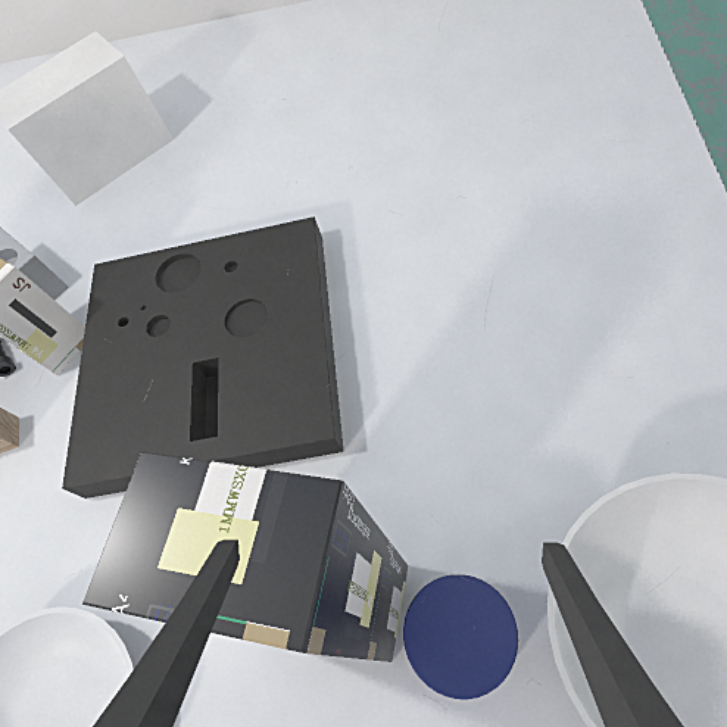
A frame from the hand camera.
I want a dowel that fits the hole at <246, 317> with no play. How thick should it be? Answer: 3cm.
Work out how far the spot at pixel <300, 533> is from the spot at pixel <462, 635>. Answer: 12cm.
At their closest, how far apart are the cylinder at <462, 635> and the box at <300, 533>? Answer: 1cm.
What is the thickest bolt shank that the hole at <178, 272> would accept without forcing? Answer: 4cm.
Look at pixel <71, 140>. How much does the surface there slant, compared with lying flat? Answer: 90 degrees.
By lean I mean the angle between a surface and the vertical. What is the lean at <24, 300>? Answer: 0 degrees.
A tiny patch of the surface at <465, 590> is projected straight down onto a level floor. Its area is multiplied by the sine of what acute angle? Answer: 90 degrees.
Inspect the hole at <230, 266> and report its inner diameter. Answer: 1cm.
